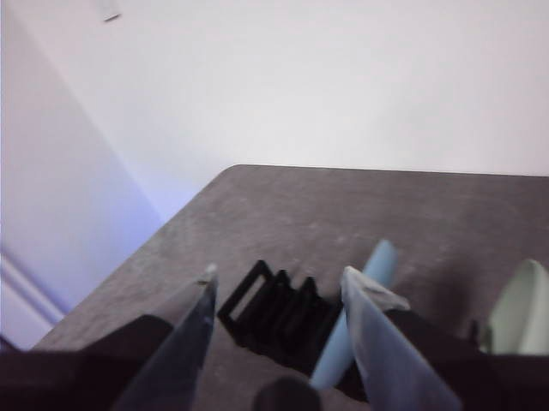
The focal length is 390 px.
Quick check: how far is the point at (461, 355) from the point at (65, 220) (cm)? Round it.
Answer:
164 centimeters
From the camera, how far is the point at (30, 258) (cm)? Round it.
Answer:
144 centimeters
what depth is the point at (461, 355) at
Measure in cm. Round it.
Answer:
7 centimeters
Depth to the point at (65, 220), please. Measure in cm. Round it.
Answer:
147 centimeters
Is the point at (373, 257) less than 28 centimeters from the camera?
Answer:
no
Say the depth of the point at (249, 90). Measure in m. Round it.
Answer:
0.93 meters
